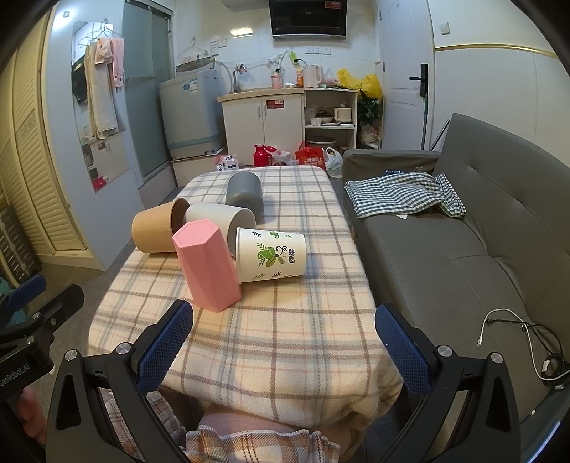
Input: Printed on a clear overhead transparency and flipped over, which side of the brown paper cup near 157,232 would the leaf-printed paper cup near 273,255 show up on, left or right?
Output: left
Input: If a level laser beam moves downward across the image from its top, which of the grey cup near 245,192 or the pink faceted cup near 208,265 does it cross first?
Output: the grey cup
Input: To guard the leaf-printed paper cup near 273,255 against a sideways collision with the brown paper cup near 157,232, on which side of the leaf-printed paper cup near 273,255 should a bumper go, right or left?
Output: left
